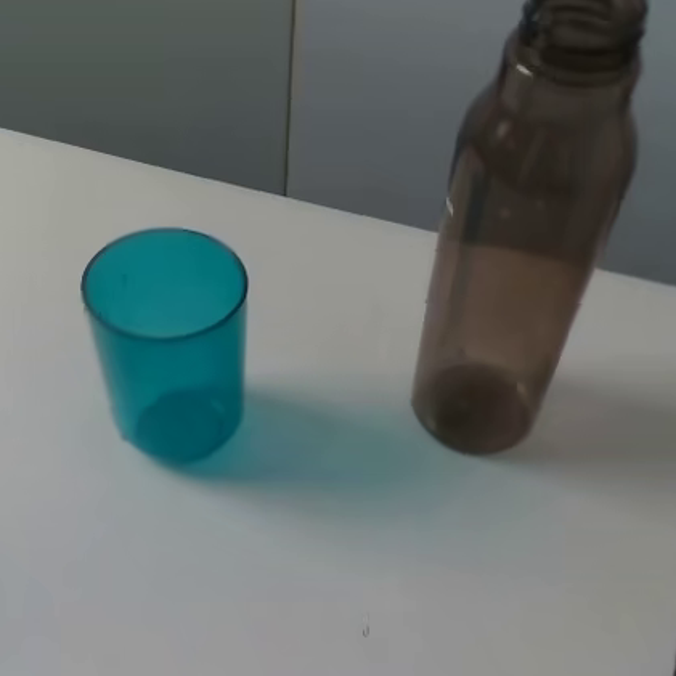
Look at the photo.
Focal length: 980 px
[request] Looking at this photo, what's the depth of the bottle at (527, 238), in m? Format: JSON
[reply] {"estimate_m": 0.357}
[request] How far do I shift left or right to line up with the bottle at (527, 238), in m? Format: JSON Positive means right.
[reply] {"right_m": 0.101}
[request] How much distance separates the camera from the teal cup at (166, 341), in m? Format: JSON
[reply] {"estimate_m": 0.392}
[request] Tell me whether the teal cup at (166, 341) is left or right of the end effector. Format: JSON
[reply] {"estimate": "left"}
